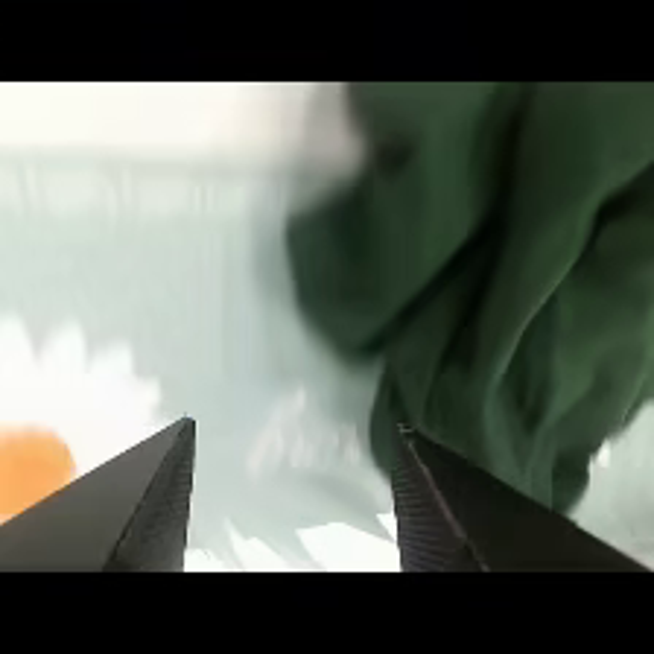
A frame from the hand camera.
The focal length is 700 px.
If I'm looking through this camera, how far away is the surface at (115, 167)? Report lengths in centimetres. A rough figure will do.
28
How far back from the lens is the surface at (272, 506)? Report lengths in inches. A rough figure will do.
13
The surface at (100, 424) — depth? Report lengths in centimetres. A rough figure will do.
28
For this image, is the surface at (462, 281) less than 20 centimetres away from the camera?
No.
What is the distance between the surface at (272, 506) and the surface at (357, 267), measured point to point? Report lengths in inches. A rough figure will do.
5
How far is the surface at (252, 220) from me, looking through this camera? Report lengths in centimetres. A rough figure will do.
31
